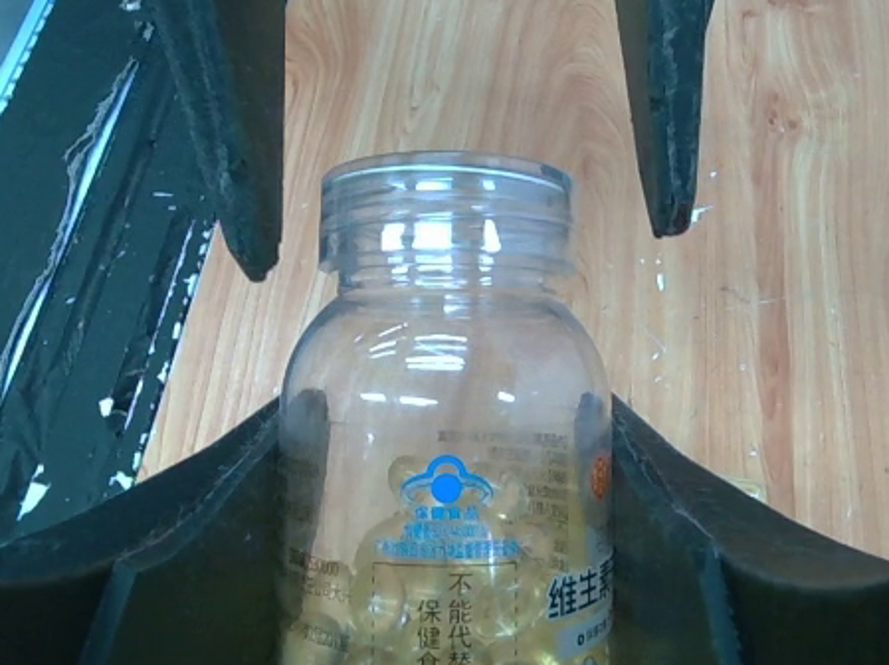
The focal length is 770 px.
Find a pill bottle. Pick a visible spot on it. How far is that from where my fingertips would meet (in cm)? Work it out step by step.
Where the fingertips would meet: at (451, 411), depth ~ 14.9 cm
Pill bottle: at (444, 580), depth ~ 9.2 cm
Ahead = object depth - fingertip depth = 9.2 - 14.9 = -5.7 cm
Right of the fingertips ~ 0.2 cm
Down from the fingertips ~ 1.3 cm
Distance = sqrt(ahead**2 + right**2 + down**2) = sqrt((-5.7)**2 + 0.2**2 + 1.3**2) = 5.8 cm
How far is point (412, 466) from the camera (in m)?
0.095
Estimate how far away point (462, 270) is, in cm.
10.2
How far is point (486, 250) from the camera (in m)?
0.102
